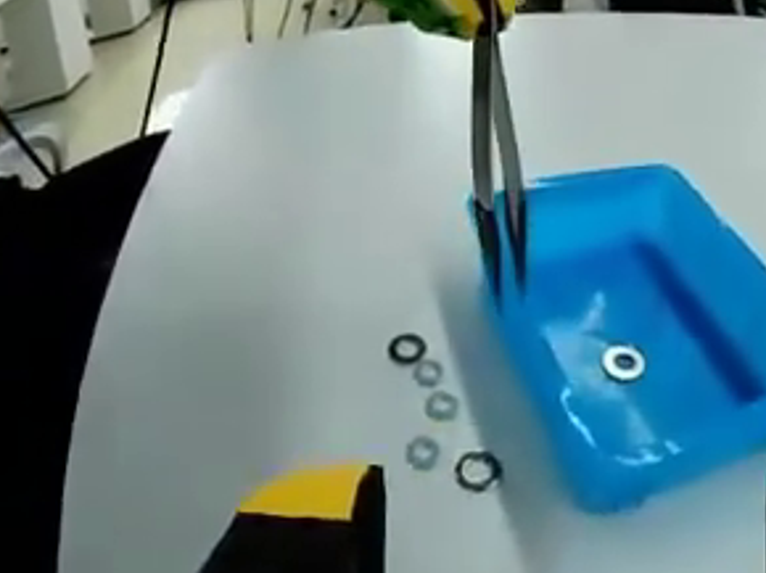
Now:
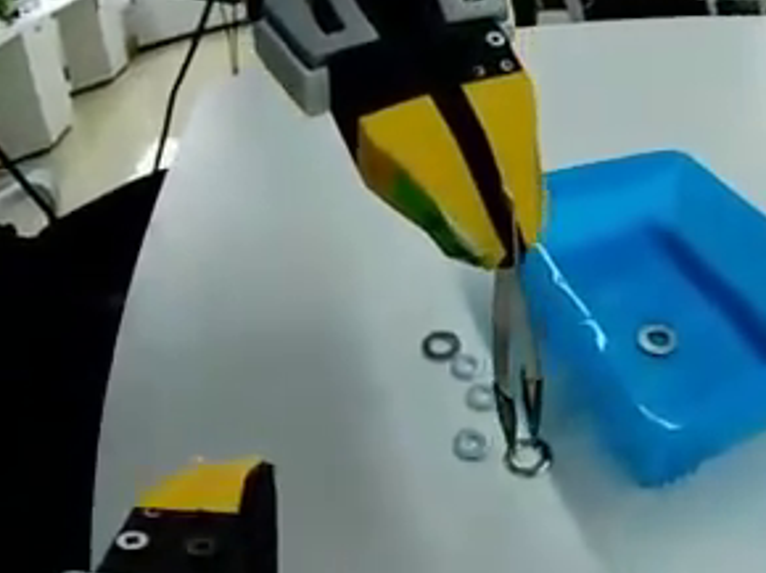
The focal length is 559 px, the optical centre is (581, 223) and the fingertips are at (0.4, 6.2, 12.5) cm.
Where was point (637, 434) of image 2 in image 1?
[584, 459]
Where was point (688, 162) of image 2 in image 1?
[676, 178]
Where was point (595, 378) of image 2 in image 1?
[552, 396]
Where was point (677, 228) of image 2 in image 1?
[663, 245]
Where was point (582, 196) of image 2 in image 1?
[565, 206]
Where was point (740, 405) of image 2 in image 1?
[697, 442]
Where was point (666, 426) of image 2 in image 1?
[614, 455]
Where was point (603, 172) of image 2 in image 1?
[589, 183]
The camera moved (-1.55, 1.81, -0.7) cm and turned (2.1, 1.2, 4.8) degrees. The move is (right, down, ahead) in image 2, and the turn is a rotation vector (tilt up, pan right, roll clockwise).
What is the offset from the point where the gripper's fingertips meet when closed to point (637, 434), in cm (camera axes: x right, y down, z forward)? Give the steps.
In image 1: (584, 459)
Lens distortion: too large to triangulate
Depth ≈ 18.9 cm
Right of the camera ≈ 2.0 cm
Down from the camera ≈ 7.6 cm
Offset = (right, down, depth) - fingertips = (2.0, 7.6, 18.9) - (0.4, 6.2, 12.5) = (1.6, 1.4, 6.4) cm
Between the fingers? no
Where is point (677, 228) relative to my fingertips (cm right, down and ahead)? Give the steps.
In image 1: (663, 245)
Lens distortion: small
Corrected for the turn = (663, 245) rotated by (-2.1, -1.2, -4.8) degrees = (654, 259)
Shift in y = 259 - 228 = 31 px
Pixels from centre = 259 - 223 = 36 px
Depth = (focal length × move down - pixels from centre × move ahead) / shift = (559 × 1.81 - 36 × (-0.7)) / 31 = (1011.79 - (-25.2)) / 31 = 1036.99 / 31 = 33.5 cm
Right of the camera = (x - centre x) × depth / focal length = (677 - 581) × 33.5 / 559 = 5.8 cm
Down from the camera = (y - centre y) × depth / focal length = (228 - 223) × 33.5 / 559 = 0.3 cm
Offset = (right, down, depth) - fingertips = (5.8, 0.3, 33.5) - (0.4, 6.2, 12.5) = (5.4, -5.9, 21.0) cm
Between the fingers? no
